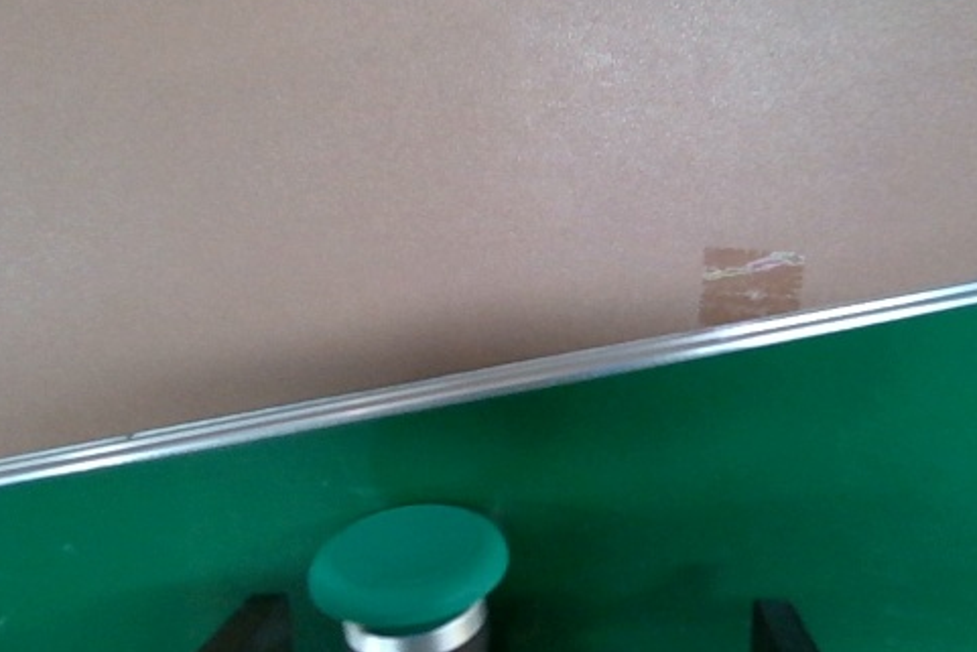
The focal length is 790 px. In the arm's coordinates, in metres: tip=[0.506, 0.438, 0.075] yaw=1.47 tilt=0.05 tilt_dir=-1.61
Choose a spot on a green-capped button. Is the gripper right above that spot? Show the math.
Green-capped button: pixel (409, 602)
Where the gripper would land: (533, 598)
Error right in the picture: about -0.020 m
Error up in the picture: about 0.011 m
Picture right, in the arm's axes = (cos(yaw), sin(yaw)) = (cos(1.47), sin(1.47)) = (0.101, 0.995)
Picture up, in the arm's axes = (-sin(yaw), cos(yaw)) = (-0.995, 0.101)
Move = error right * picture right + error up * picture up = -0.020 * (0.101, 0.995) + 0.011 * (-0.995, 0.101) = (-0.013, -0.019) m
Target = tip + move = (0.506, 0.438) + (-0.013, -0.019) = (0.493, 0.419) m
Distance to move = sqrt((-0.013)^2 + (-0.019)^2) = 0.023 m
Lined up (within 0.02 m)? 0.023 >= 0.02, so no
